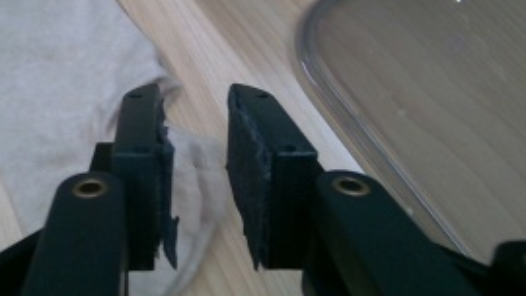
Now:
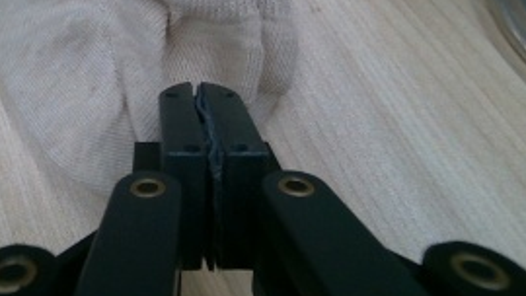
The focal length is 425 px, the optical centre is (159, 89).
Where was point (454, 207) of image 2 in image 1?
hidden
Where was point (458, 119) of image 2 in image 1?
hidden
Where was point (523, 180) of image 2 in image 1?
hidden
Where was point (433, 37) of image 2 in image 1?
[260, 76]
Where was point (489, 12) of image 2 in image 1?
[297, 59]
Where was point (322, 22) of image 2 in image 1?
[192, 68]
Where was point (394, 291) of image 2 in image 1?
on the gripper
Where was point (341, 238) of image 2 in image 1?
on the gripper
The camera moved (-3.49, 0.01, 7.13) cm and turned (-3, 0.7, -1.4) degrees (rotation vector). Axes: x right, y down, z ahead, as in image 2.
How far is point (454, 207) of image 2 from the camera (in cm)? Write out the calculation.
Match in image 1: hidden, so can't triangulate
Estimated depth ~ 10.4 cm
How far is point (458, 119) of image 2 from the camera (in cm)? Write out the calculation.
Match in image 1: hidden, so can't triangulate
Estimated depth ~ 11.2 cm
